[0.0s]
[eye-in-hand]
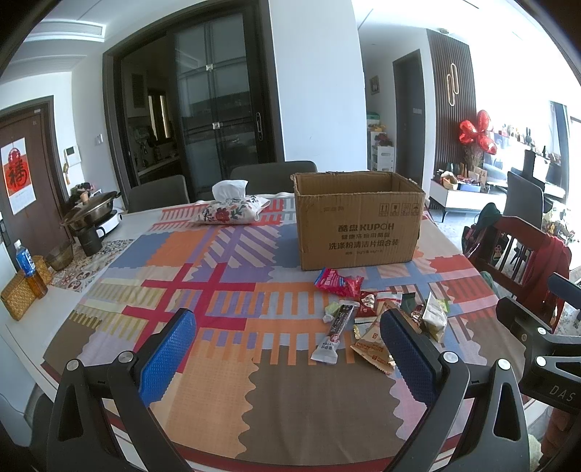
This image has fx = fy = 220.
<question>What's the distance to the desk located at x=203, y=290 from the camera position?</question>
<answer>39.3 cm.</answer>
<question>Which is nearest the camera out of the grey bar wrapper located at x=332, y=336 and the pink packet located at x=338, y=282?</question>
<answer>The grey bar wrapper.</answer>
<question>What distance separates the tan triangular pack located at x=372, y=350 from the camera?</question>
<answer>24.5 cm.</answer>
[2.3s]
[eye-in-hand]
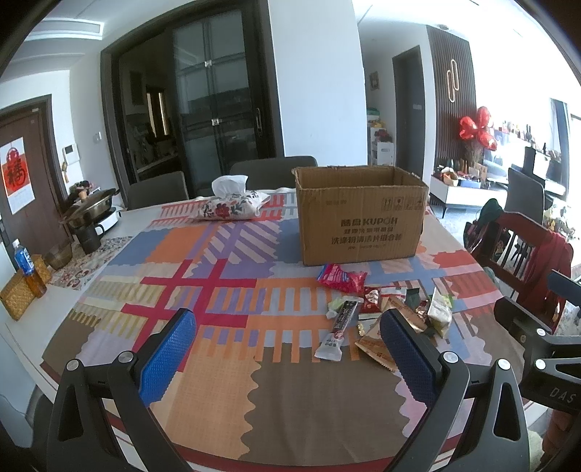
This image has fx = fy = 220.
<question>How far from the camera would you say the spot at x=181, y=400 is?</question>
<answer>20.4 cm.</answer>
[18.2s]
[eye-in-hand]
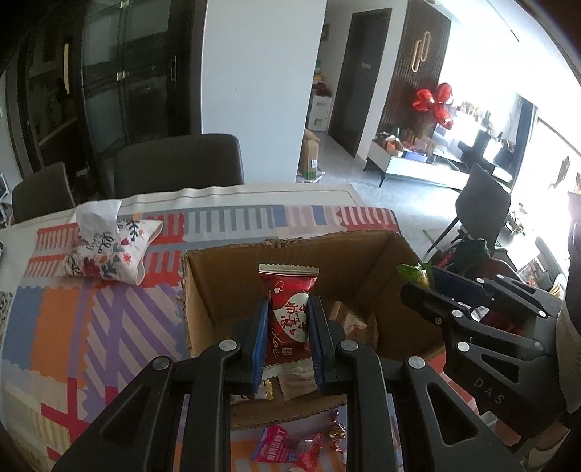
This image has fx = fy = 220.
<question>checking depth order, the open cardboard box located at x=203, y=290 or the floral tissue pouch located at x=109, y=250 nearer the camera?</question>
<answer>The open cardboard box.</answer>
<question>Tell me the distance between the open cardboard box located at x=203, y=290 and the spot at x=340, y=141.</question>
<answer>331.2 cm.</answer>
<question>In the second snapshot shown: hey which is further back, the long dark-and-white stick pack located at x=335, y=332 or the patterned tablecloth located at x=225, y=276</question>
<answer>The patterned tablecloth.</answer>
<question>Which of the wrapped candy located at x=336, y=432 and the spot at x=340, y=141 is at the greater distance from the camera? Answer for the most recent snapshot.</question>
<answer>The spot at x=340, y=141.</answer>
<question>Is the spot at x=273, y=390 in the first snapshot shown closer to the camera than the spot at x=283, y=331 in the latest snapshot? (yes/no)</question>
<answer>No.</answer>
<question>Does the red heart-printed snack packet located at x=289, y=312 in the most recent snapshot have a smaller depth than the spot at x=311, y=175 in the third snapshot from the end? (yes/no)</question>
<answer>Yes.</answer>
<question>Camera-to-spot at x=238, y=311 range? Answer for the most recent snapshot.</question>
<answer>27.8 cm.</answer>
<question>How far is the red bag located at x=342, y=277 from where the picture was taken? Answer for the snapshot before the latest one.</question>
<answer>34.1 cm.</answer>
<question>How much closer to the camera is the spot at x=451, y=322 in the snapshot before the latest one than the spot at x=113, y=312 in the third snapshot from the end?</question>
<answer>8.5 cm.</answer>
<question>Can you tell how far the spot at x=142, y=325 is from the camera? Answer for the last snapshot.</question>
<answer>26.4 cm.</answer>
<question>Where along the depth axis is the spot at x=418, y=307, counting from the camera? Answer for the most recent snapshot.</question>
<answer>12.4 cm.</answer>
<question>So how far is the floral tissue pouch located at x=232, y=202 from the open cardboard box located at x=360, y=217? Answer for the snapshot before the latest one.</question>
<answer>37.5 cm.</answer>
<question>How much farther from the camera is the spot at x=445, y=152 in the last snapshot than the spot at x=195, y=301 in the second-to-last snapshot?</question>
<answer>202.5 cm.</answer>
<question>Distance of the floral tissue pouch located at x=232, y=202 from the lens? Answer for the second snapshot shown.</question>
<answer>59.8 cm.</answer>
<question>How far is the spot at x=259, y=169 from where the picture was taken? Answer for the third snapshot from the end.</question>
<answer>87.5 cm.</answer>
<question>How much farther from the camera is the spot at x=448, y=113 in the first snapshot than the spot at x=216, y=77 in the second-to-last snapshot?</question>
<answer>44.8 cm.</answer>
